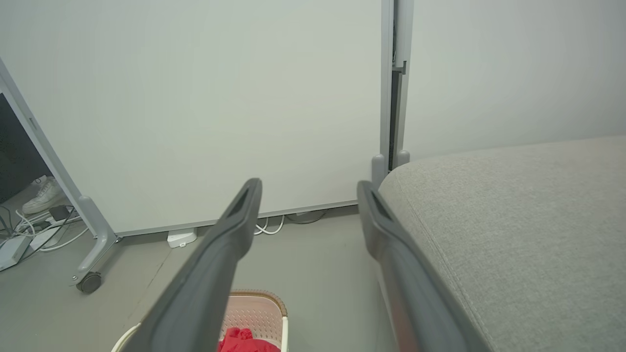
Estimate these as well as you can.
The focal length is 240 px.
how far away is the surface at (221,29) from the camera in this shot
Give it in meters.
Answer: 0.551 m
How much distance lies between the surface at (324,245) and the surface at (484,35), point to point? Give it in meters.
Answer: 0.731 m
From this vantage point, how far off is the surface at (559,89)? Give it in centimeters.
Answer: 66.3 cm
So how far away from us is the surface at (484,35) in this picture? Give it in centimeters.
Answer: 58.7 cm
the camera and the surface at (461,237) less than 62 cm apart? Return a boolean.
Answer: true
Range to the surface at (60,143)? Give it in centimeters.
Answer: 65.0 cm
